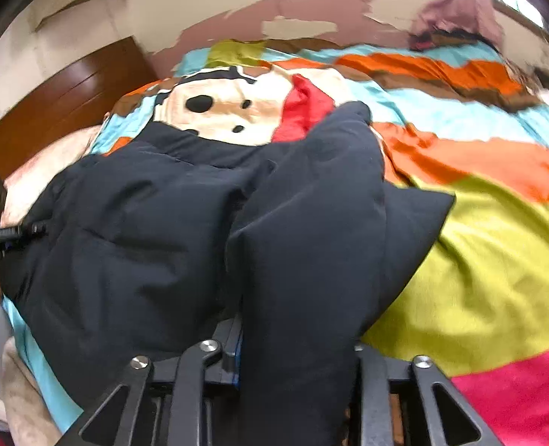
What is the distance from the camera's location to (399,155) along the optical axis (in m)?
0.270

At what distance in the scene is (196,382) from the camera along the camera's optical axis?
54 millimetres

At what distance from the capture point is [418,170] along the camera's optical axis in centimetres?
24.5

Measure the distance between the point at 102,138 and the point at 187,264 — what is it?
87.5 cm

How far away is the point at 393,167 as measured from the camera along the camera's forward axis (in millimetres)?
256

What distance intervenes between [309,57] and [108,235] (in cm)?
89.2

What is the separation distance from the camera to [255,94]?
19.31 inches

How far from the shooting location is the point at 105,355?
96 mm

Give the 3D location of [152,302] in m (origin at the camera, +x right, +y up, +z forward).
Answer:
(-0.072, -0.045, 0.117)

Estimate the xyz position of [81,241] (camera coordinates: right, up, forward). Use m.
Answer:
(-0.154, -0.010, 0.137)

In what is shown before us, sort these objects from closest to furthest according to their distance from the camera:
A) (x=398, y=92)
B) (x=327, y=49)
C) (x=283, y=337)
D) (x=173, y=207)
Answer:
(x=283, y=337)
(x=173, y=207)
(x=398, y=92)
(x=327, y=49)

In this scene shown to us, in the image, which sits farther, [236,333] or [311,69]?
[311,69]

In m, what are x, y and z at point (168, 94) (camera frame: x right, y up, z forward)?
(-0.340, 0.424, 0.611)

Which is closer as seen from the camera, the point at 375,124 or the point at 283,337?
the point at 283,337

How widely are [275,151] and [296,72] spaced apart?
51.1 centimetres

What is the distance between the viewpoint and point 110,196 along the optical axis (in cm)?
15.6

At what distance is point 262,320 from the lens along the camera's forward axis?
7.9 centimetres

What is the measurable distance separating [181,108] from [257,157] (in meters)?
0.501

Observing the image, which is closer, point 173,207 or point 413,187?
point 173,207

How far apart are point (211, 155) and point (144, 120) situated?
60.2 cm

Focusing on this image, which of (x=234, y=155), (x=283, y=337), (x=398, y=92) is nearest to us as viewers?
(x=283, y=337)

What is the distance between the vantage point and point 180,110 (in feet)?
1.818

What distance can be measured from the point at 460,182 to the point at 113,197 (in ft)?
1.153
